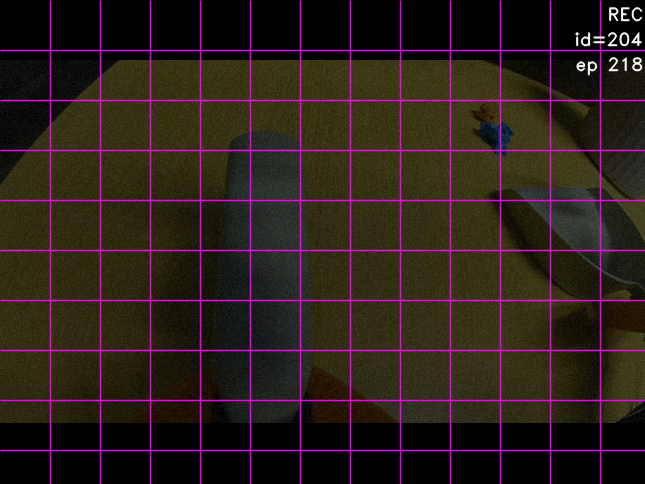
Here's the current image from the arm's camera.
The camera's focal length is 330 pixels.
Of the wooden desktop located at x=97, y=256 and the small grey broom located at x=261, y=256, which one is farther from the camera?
The wooden desktop is deeper.

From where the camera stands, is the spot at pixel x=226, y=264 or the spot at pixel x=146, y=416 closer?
The spot at pixel x=146, y=416 is the nearer one.

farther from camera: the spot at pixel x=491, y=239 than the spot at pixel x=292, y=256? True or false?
true

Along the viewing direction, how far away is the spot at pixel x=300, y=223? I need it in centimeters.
Roughly 13.3 centimeters.

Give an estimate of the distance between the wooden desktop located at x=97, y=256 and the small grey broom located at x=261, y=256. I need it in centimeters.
Around 15.5 centimeters.

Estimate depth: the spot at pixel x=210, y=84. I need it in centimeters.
31.8 centimeters, roughly.

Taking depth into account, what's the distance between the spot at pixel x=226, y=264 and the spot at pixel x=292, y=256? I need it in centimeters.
~2.6 centimeters

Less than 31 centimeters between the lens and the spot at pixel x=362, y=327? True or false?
true

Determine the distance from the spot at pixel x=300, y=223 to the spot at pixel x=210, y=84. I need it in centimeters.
That's roughly 29.6 centimeters.

